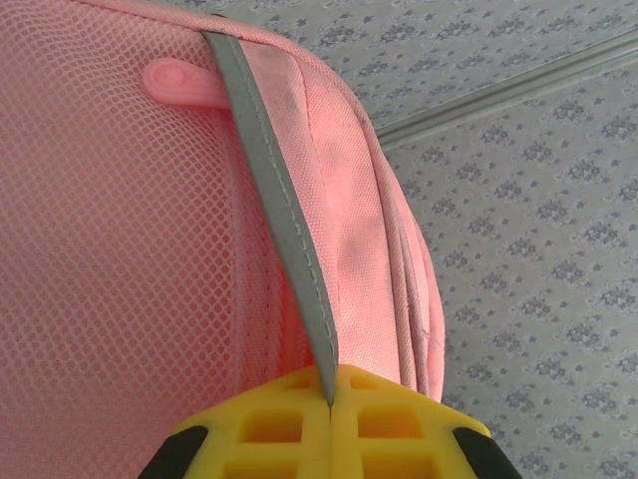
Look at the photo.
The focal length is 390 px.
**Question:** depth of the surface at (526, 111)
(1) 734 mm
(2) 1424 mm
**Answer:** 1

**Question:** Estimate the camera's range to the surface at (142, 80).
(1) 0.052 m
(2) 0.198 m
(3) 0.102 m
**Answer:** 3

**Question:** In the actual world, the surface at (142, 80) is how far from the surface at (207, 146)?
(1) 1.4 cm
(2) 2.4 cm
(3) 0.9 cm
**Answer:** 2

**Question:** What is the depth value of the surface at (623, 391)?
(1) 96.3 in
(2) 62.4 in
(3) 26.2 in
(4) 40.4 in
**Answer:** 3

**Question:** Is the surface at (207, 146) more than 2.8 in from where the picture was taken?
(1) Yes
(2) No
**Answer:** 1

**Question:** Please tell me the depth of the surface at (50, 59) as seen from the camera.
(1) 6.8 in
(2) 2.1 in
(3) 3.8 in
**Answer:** 3

